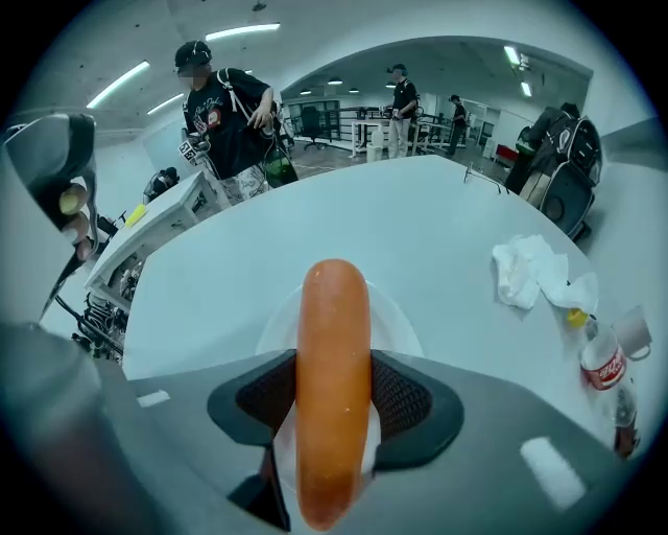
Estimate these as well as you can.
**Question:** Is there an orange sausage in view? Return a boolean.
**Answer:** true

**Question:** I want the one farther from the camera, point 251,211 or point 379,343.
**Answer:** That's point 251,211.

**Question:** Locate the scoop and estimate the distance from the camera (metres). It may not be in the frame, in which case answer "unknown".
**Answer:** unknown

